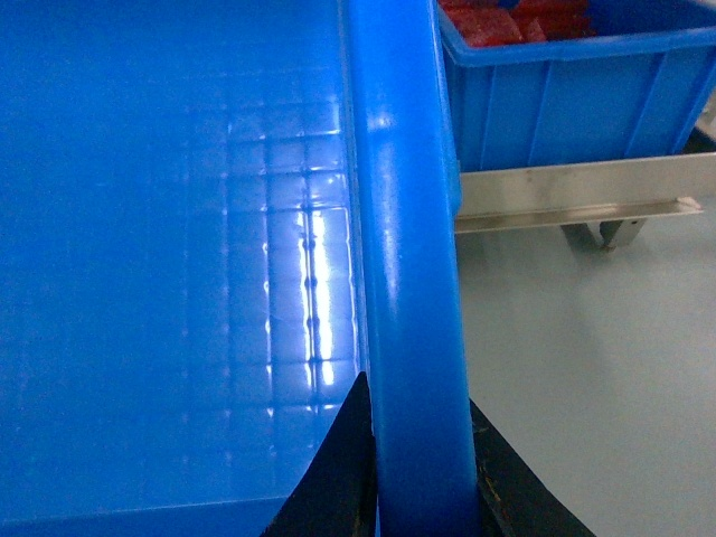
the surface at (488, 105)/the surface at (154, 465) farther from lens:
The surface at (488, 105).
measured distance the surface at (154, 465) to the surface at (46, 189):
164 millimetres.
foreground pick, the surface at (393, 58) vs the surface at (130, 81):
The surface at (393, 58).
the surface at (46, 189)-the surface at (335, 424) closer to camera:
The surface at (335, 424).
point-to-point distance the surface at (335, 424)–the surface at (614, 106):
651 millimetres.
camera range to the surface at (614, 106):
579 millimetres.
